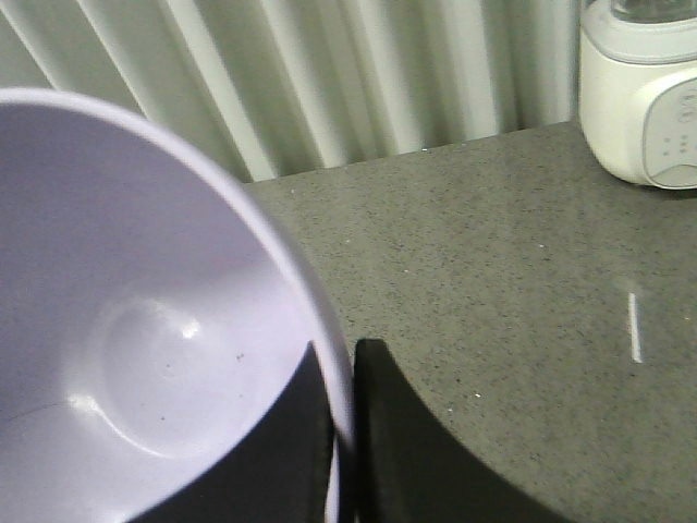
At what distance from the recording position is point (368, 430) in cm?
8.3

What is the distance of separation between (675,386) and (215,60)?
2.232ft

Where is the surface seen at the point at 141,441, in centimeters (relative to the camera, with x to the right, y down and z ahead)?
(-6.0, 5.8, 15.8)

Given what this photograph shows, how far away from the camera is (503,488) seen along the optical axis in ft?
0.213

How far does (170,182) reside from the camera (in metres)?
0.134

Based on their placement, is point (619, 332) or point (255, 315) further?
point (619, 332)

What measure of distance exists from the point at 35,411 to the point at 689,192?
0.634 metres

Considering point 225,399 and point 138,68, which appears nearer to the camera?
point 225,399

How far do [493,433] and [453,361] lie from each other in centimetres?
8.1

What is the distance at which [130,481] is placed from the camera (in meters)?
0.154

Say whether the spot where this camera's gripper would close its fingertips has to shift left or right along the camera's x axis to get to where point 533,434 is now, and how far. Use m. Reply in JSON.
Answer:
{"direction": "right", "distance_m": 0.152}

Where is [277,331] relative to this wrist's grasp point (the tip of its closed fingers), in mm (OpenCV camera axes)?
(-19, -7, 23)

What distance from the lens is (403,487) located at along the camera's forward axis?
0.064m

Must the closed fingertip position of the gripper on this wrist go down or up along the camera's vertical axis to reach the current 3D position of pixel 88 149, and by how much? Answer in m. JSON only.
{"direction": "up", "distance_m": 0.052}

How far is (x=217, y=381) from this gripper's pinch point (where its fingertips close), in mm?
53

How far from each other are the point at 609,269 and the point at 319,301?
51.1cm

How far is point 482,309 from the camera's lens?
0.549 metres

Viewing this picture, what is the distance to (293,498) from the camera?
0.201ft

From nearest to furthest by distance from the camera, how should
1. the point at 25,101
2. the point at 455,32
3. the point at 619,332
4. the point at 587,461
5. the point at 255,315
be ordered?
the point at 25,101
the point at 255,315
the point at 587,461
the point at 619,332
the point at 455,32

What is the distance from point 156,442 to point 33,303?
54 mm

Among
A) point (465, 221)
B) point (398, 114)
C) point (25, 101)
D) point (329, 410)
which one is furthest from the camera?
point (398, 114)

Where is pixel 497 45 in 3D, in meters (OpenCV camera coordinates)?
(0.200, -0.266, 0.717)

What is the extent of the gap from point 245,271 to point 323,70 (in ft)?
2.220

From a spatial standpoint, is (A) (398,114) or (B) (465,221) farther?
(A) (398,114)

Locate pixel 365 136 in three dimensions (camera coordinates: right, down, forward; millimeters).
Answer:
(29, -171, 846)

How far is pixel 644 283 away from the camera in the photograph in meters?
0.515

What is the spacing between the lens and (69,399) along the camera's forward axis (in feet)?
0.526
